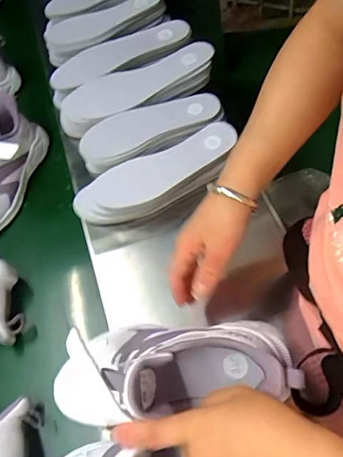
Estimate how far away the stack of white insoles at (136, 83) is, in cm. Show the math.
Endpoints: (59, 117), (213, 56)
Real size: about 25.6 cm
Size in the image = sqrt((213 - 59)^2 + (117 - 56)^2) = 166 px
Focal length: about 410 px
Depth = focal length * real size / size in the image = 410 * 25.6 / 166 = 63.2 cm
